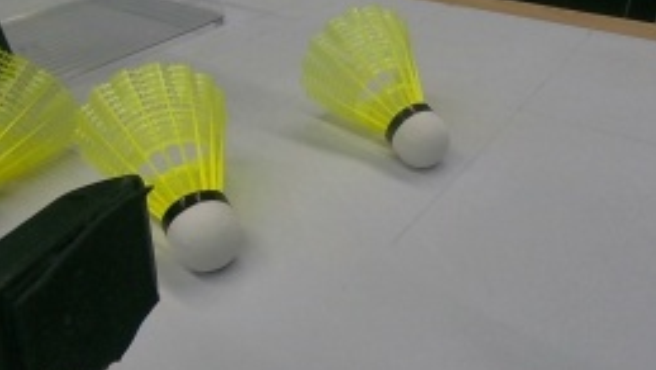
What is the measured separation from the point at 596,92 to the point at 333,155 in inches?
6.57

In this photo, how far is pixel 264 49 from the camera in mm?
392

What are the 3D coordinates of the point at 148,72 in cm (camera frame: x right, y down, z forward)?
(-7.2, -4.6, 22.9)

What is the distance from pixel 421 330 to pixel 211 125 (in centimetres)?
11.8

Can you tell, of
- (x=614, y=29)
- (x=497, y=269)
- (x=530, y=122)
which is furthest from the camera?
(x=614, y=29)

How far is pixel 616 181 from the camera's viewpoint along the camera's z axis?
243mm

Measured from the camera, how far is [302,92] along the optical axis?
332 mm

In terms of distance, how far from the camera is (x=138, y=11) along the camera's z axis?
395 millimetres

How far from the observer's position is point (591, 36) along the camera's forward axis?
0.39 meters

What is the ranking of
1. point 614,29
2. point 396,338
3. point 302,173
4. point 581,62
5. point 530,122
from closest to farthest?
point 396,338 < point 302,173 < point 530,122 < point 581,62 < point 614,29

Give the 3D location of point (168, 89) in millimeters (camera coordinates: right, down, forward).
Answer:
(-64, -39, 228)

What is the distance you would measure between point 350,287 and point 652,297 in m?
0.11

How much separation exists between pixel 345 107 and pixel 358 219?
66 millimetres

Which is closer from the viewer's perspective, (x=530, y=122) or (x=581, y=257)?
(x=581, y=257)

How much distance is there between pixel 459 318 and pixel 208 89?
0.449 ft

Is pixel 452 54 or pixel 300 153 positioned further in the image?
pixel 452 54

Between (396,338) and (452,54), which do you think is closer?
(396,338)

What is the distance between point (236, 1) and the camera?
0.48 metres

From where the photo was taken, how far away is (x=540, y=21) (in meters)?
0.42

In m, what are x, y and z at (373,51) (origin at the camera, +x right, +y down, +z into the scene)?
(0.022, -0.064, 0.263)

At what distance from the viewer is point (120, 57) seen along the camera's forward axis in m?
0.39

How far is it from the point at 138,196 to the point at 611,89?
12.27 inches

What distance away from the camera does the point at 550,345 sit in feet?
0.57
